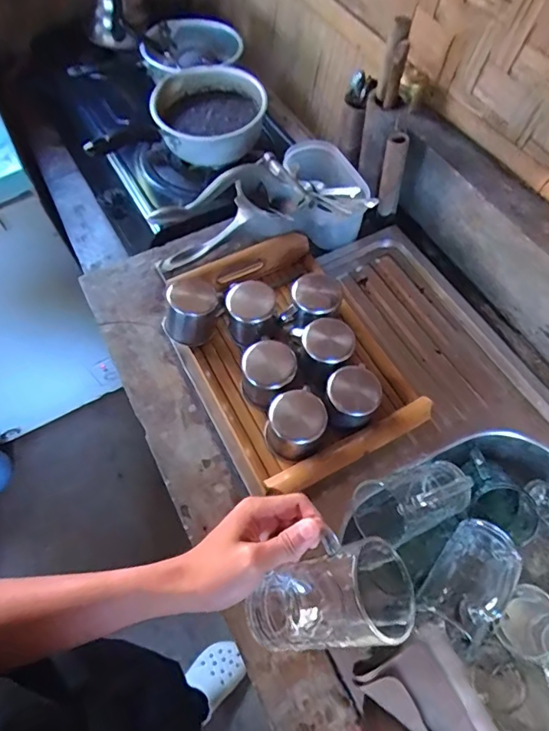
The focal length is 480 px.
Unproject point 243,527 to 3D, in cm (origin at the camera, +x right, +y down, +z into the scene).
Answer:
(-2.5, 12.9, 38.1)

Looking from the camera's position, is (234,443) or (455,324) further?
(455,324)

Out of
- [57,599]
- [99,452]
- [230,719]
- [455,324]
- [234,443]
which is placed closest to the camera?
[57,599]

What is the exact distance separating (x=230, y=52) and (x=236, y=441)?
32.57 inches

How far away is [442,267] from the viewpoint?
776mm

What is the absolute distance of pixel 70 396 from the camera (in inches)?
59.98

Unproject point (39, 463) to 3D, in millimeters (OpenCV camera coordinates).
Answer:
(-743, 311, 1519)

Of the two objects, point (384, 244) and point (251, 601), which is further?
point (384, 244)

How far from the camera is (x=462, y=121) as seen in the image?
27.66 inches

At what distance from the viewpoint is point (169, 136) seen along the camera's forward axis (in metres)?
0.82

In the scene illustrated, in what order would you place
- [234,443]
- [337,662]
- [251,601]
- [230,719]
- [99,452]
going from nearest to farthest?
1. [251,601]
2. [337,662]
3. [234,443]
4. [230,719]
5. [99,452]

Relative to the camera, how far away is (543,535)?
0.60 m

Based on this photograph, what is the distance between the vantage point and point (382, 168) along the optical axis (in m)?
0.71

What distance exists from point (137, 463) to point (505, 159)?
1.25 meters

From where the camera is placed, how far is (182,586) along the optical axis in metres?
0.36

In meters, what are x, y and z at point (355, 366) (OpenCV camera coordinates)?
(0.096, 0.001, 0.571)

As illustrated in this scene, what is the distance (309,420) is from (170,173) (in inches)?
23.96

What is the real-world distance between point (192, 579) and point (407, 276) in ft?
1.75

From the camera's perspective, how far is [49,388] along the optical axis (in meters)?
1.46

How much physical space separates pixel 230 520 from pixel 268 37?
1.10m

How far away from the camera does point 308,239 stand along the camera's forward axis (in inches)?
27.91

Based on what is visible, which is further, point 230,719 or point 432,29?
point 230,719

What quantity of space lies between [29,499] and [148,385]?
106.8cm
